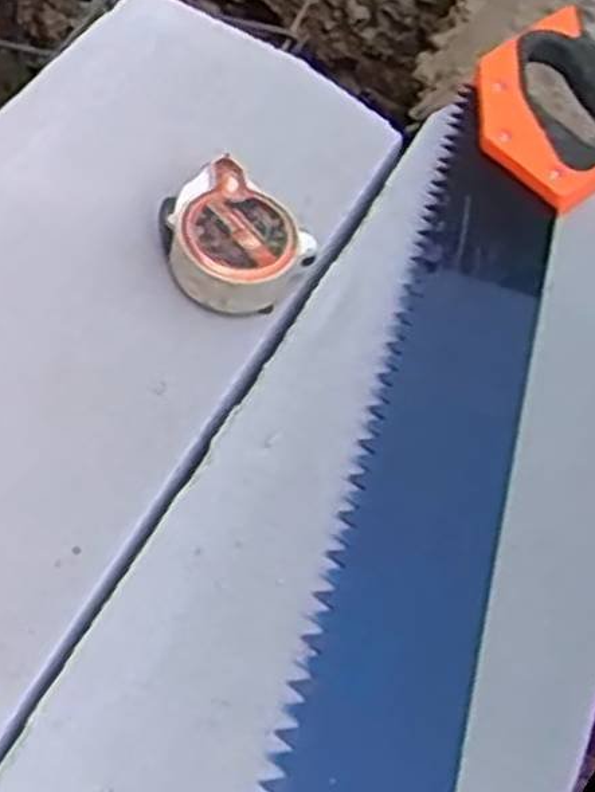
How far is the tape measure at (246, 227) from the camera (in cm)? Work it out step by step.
Edge pixels: (166, 198), (275, 307)
Real size ~ 7.8 cm
Size in the image = sqrt((275 - 166)**2 + (307 - 198)**2) = 154 px
Focal length ~ 1050 px
Depth = focal length * real size / size in the image = 1050 * 7.8 / 154 = 53.2 cm
